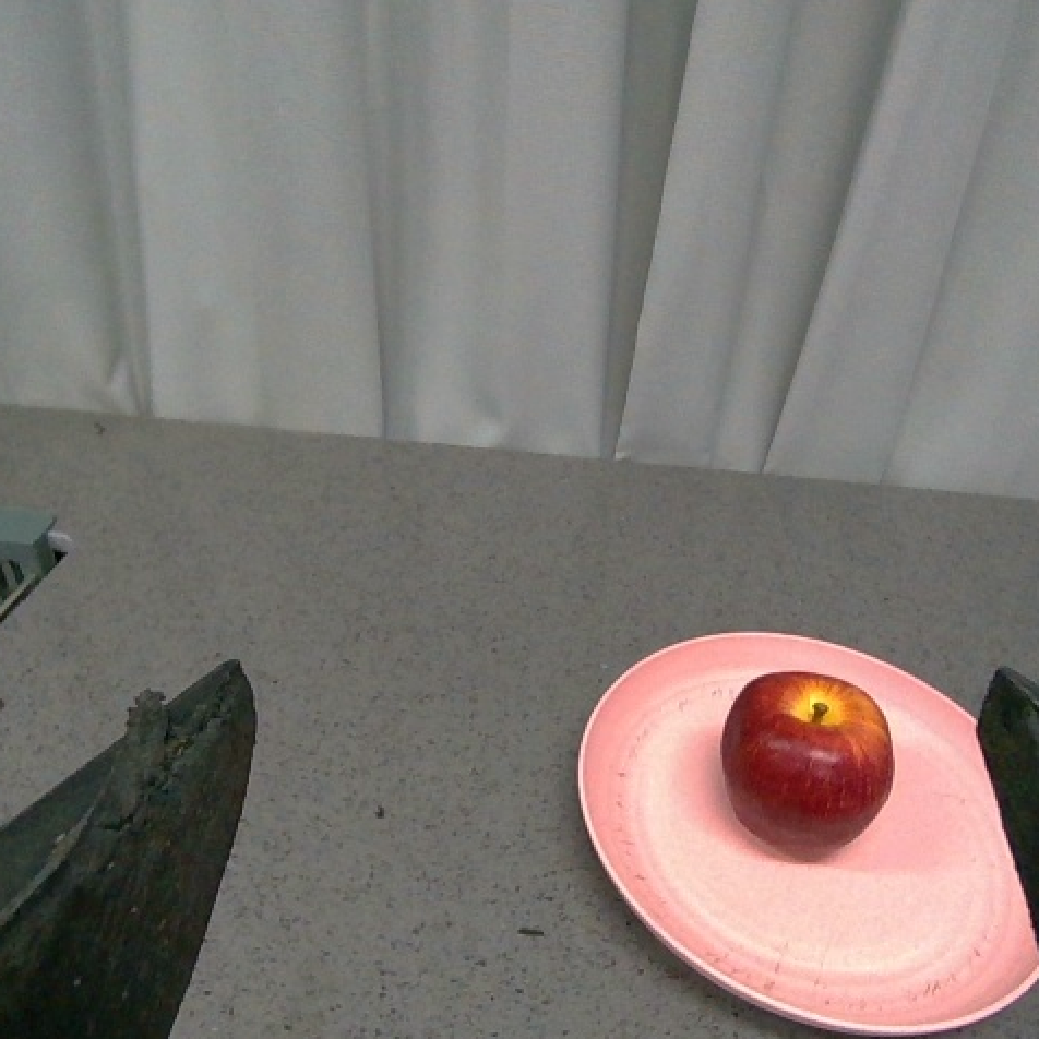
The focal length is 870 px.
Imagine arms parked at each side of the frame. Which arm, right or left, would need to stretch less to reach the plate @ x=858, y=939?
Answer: right
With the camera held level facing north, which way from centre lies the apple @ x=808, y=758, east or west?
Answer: east
